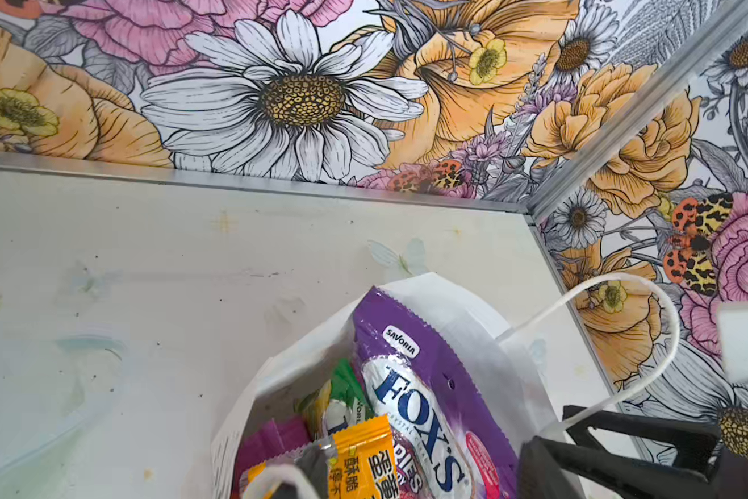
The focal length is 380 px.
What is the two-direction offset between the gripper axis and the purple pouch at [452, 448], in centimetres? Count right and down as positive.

[1.4, 10.4]

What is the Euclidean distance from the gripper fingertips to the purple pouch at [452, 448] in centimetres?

13.4

